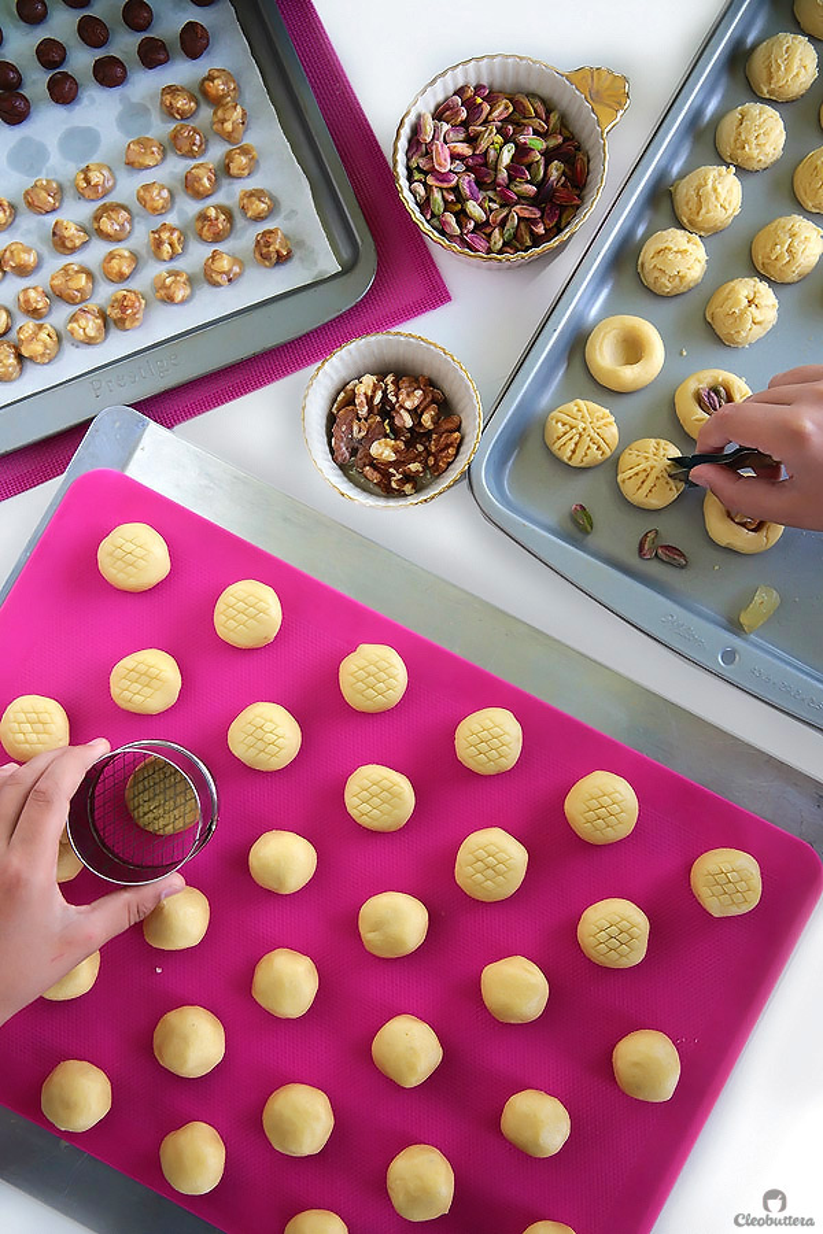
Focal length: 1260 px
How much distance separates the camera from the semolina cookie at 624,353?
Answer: approx. 68.4 cm
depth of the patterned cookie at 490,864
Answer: approx. 63.3 cm
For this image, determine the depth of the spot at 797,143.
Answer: approx. 69.1 cm
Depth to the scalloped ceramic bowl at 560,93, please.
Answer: approx. 67.4 cm
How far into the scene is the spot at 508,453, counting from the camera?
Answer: approx. 68.0 cm
